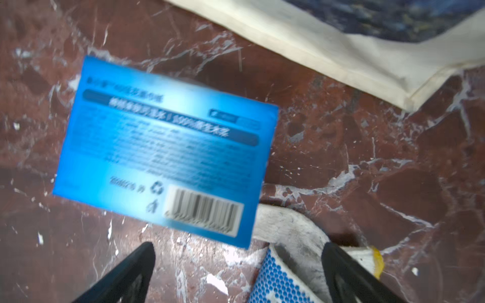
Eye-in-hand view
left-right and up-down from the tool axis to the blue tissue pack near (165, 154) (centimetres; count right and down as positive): -4.5, -3.9
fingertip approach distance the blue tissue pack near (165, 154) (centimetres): 3.2
